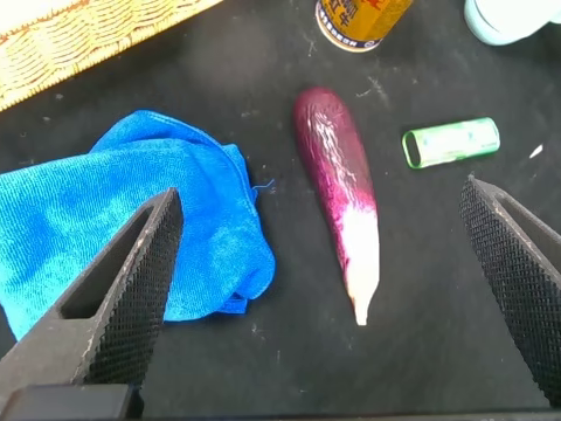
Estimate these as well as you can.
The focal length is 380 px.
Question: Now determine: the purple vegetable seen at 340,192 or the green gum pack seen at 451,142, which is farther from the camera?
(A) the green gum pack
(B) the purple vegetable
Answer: (A) the green gum pack

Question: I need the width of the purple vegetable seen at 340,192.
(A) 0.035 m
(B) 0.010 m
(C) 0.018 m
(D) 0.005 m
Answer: (A) 0.035 m

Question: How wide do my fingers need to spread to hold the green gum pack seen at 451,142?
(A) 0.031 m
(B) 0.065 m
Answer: (A) 0.031 m

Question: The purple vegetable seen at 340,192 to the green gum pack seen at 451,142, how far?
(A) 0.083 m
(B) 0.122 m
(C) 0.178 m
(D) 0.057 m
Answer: (B) 0.122 m

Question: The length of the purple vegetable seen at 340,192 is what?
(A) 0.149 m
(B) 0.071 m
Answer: (A) 0.149 m

